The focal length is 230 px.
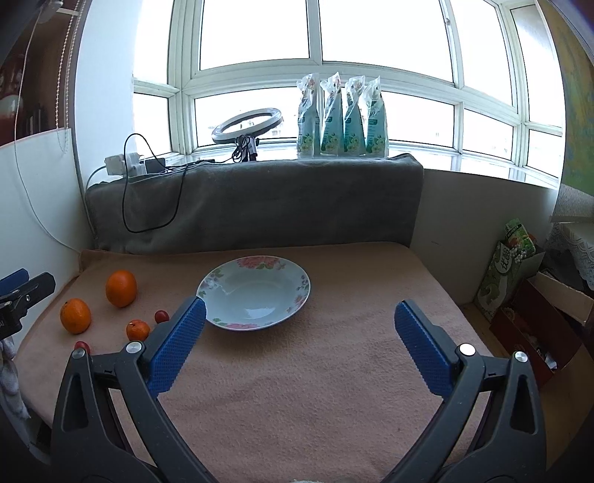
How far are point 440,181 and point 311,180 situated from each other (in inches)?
11.55

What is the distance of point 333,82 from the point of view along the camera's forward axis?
1.652 feet

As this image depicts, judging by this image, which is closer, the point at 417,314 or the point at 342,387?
the point at 417,314

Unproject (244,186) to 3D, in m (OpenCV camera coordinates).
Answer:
(-0.100, -0.089, 0.413)

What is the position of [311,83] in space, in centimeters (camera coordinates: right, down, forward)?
(3.4, -37.7, 48.2)

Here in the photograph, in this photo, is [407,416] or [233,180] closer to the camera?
[407,416]

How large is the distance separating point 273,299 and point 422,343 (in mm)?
295

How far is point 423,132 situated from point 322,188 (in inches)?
43.10

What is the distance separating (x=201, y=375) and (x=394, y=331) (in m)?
0.260

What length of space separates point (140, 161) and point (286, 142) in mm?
792

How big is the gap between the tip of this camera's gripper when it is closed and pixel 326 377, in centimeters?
16.1

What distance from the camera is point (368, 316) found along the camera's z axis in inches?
12.22

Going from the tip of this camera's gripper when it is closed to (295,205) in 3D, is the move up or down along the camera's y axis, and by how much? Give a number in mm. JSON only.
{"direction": "up", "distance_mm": 93}

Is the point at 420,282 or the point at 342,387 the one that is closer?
the point at 342,387

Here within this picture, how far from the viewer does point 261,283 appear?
38.6 centimetres

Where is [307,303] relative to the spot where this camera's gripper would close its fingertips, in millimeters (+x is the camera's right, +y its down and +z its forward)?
(14, 71, 215)

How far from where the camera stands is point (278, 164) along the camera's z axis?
1.354 ft

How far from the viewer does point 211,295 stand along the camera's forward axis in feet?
1.115

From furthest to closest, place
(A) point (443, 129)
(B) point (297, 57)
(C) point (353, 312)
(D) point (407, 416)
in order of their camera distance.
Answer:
(A) point (443, 129) → (B) point (297, 57) → (C) point (353, 312) → (D) point (407, 416)

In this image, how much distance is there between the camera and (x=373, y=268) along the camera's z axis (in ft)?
1.358

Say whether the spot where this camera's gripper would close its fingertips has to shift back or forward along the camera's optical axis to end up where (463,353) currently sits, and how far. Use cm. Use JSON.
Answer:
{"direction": "back", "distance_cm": 7.0}

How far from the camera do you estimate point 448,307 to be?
298mm

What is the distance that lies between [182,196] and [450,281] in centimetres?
73.3

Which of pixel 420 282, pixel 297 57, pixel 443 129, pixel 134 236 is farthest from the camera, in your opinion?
pixel 443 129

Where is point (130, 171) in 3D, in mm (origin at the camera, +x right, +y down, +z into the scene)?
(-385, -144, 410)

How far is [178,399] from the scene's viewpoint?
0.185 m

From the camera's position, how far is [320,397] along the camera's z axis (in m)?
0.200
